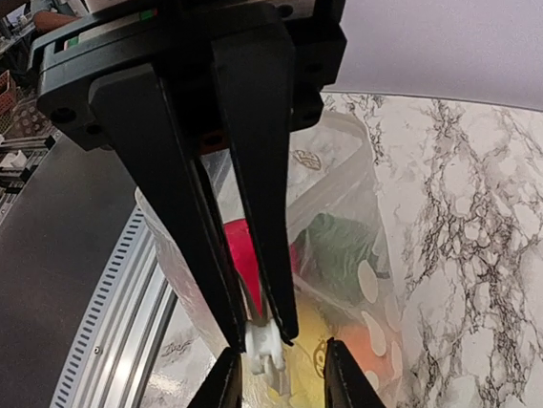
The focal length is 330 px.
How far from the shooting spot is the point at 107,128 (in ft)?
0.234

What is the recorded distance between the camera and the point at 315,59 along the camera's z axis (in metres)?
0.104

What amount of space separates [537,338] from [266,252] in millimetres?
393

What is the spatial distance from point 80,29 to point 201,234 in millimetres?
70

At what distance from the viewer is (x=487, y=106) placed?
1.687 feet

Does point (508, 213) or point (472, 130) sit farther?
point (472, 130)

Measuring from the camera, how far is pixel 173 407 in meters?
0.312

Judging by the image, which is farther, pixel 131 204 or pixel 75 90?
pixel 131 204

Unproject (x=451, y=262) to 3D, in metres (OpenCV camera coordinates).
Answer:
(0.221, 0.073, 0.359)

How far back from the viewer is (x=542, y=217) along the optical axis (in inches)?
14.21

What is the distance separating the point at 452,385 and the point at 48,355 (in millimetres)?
520

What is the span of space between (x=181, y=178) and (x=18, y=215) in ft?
2.341

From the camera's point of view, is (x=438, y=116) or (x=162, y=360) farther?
(x=438, y=116)

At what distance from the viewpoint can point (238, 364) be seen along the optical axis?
87 mm

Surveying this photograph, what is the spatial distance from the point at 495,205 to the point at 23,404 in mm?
735

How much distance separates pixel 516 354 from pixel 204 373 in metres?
0.355

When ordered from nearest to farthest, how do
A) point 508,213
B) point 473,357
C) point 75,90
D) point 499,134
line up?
point 75,90 → point 473,357 → point 508,213 → point 499,134

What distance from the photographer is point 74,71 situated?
7.0 centimetres

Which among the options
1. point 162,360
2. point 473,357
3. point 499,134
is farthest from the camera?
point 499,134

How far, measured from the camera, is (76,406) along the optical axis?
1.042ft

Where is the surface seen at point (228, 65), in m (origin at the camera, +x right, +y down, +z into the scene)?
(-0.010, -0.032, 0.072)

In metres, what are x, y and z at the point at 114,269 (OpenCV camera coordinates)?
(-0.231, 0.098, 0.439)

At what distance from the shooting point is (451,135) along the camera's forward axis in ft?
1.591
